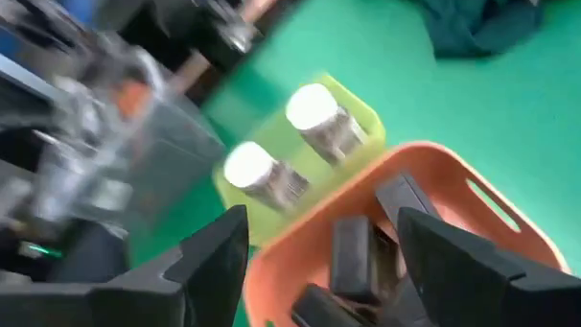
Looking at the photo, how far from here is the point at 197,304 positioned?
0.209ft

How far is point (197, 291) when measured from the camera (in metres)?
0.06

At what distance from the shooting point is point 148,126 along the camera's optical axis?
429mm

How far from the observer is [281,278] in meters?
0.30

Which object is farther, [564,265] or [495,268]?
[564,265]

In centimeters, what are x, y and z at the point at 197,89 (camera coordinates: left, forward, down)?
(20.3, 67.5, -16.0)

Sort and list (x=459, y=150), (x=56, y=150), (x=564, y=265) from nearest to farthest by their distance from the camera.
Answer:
(x=564, y=265) < (x=459, y=150) < (x=56, y=150)

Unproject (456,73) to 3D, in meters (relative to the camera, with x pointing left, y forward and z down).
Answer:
(-0.189, 0.349, -0.102)

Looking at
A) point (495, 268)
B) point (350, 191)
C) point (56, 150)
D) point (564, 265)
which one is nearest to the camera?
point (495, 268)

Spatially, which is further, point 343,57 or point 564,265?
point 343,57

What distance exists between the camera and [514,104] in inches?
11.79

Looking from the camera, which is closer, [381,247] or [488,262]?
[488,262]

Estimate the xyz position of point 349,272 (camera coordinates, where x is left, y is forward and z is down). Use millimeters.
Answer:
(-43, 227, 80)

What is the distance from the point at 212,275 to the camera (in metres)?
0.07

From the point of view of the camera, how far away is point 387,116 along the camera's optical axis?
37.4cm

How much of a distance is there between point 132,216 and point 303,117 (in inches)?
14.78

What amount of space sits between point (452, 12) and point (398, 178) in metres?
0.24

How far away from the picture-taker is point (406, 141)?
345mm

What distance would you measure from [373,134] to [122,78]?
45.2 centimetres

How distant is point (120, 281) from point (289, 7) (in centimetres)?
65.7

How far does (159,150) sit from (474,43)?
430 millimetres

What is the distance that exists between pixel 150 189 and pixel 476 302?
0.51m

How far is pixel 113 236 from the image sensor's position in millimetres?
568
